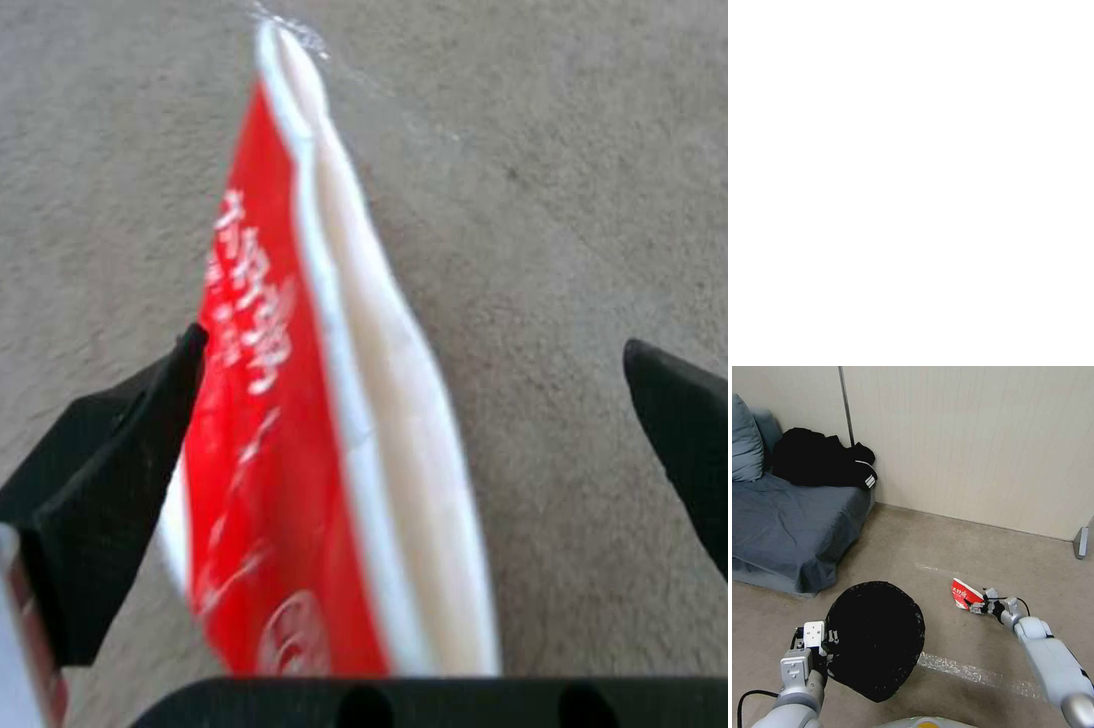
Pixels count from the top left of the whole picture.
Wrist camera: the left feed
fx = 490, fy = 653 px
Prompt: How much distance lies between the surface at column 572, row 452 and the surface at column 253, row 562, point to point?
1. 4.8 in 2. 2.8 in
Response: 1

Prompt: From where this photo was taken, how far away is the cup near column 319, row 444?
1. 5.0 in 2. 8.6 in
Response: 1

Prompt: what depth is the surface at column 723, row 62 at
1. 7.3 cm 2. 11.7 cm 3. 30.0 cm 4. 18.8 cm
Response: 3

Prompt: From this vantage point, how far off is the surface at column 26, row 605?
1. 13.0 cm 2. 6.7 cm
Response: 2

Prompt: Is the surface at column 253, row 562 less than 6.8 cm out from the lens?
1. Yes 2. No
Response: 2

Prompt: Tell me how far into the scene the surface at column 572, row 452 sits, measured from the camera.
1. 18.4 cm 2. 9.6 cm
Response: 1

